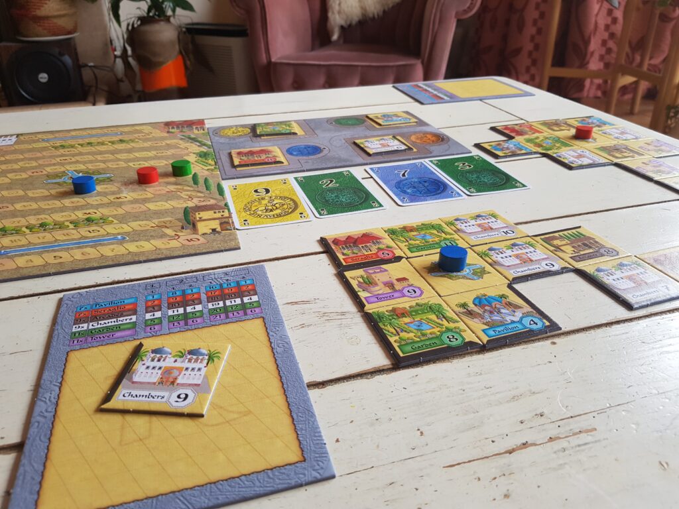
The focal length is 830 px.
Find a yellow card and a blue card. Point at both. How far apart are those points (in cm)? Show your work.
Yellow card: at (266, 203), depth ~ 64.0 cm
Blue card: at (414, 183), depth ~ 67.1 cm
Offset across the image ~ 11.9 cm
Depth offset = 67.1 - 64.0 = 3.1 cm
Distance = sqrt(offset across the image**2 + depth offset**2) = sqrt(11.9**2 + 3.1**2) = 12.3 cm
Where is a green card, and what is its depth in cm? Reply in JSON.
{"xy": [477, 175], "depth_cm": 68.5}
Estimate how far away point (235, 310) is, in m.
0.519
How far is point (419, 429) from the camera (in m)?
0.454
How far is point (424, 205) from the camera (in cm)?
63.7
